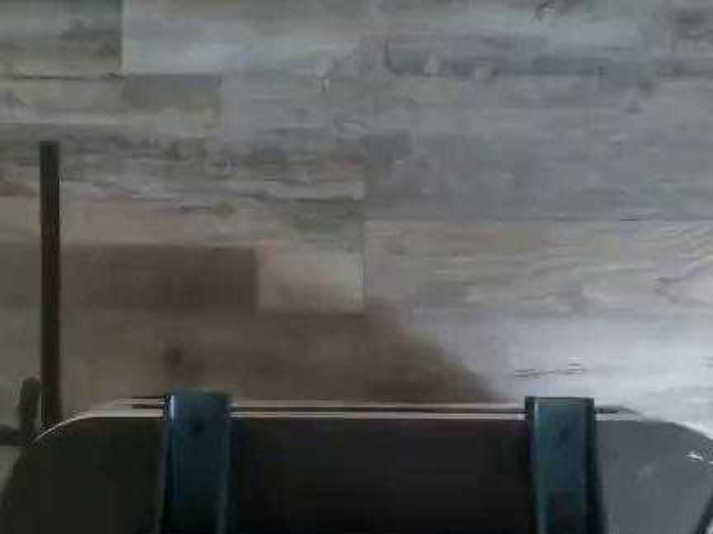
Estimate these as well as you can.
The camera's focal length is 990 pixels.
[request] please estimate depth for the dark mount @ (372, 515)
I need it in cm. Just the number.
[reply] 66.4
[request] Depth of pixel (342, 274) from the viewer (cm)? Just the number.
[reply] 99.2
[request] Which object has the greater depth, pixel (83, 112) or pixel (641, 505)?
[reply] pixel (83, 112)
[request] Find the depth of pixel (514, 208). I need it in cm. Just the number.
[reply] 99.7
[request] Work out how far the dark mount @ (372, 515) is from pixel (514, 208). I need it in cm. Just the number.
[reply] 42.6
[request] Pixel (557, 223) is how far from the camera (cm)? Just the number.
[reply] 99.8
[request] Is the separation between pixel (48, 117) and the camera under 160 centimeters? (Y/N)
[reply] Y.
